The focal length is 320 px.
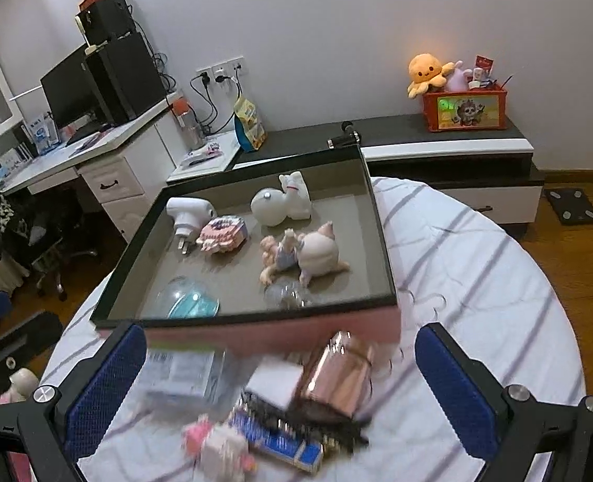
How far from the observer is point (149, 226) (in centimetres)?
38.8

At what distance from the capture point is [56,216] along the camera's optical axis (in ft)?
5.061

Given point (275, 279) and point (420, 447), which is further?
point (275, 279)

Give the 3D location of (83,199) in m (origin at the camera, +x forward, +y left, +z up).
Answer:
(1.989, 1.559, 0.303)

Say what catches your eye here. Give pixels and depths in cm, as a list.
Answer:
- blue box [280, 441]: 19.2 cm
- pink-white block toy [217, 449]: 17.7 cm
- rose-gold cylinder [337, 373]: 19.8 cm

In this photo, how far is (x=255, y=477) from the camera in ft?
0.600

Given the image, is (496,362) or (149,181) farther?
(149,181)

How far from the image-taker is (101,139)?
1.129m

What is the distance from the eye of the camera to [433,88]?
3.340ft

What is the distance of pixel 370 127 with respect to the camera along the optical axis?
124.0cm

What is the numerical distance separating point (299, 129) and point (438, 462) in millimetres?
1424

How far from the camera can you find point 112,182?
3.798ft

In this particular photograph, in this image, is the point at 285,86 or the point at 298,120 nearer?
the point at 285,86

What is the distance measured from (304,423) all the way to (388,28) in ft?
4.413

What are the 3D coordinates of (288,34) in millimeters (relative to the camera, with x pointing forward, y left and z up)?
(1149, 24, 857)

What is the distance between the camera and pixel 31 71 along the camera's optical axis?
138.4cm

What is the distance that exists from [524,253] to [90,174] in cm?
143.1

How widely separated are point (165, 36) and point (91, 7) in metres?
0.410
